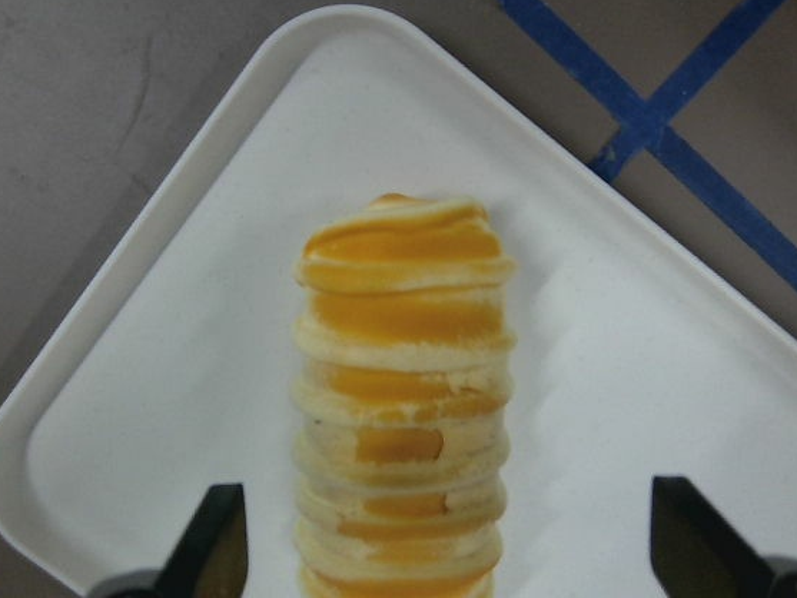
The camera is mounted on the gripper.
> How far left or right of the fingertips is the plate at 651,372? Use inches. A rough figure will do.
Right: 3 in
